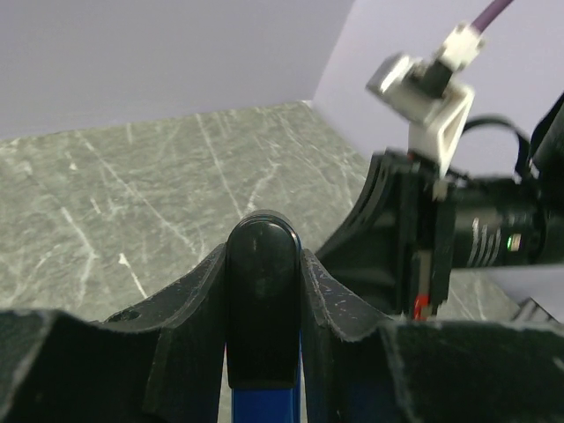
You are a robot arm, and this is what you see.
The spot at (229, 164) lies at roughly 67.3 cm from the camera.
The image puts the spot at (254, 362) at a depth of 11.5 cm.
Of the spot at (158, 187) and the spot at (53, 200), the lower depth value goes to the spot at (53, 200).
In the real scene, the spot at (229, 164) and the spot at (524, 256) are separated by 54.4 cm, point to point.
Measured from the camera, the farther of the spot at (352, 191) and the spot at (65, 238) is the spot at (352, 191).
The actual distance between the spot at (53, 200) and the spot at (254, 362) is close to 50.4 cm.
